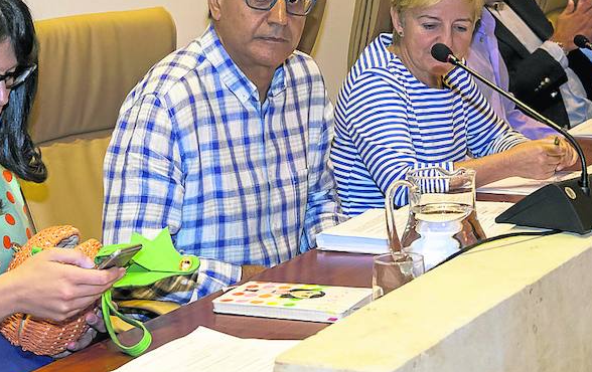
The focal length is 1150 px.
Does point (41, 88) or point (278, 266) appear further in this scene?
point (41, 88)

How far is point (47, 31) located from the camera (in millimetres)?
2309

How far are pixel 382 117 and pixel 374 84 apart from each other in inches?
3.1

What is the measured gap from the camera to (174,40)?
2.61 meters

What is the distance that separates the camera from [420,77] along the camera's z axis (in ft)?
8.14

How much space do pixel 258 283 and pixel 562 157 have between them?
849 millimetres

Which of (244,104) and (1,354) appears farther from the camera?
(244,104)

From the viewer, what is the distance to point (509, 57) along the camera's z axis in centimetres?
337

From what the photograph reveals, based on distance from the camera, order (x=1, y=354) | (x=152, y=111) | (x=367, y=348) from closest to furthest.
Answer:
1. (x=367, y=348)
2. (x=1, y=354)
3. (x=152, y=111)

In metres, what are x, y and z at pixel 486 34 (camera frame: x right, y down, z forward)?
(0.54, -0.43, 3.25)

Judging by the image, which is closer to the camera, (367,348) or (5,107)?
(367,348)

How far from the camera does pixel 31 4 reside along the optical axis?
8.88 feet

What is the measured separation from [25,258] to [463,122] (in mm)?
1273

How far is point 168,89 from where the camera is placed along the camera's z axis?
2.10 metres

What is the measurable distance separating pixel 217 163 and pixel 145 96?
0.62 ft

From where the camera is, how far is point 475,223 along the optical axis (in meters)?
1.59

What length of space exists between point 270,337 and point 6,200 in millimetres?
640

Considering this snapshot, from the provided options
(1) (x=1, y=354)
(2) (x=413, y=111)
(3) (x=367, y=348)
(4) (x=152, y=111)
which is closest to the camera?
(3) (x=367, y=348)

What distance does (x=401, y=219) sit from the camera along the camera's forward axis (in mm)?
1899

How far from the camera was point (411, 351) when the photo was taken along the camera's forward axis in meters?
1.04

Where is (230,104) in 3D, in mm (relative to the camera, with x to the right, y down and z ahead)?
(-126, -157, 2196)

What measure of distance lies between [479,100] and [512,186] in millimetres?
452

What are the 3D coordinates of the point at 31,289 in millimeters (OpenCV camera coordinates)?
(-343, 134, 1494)
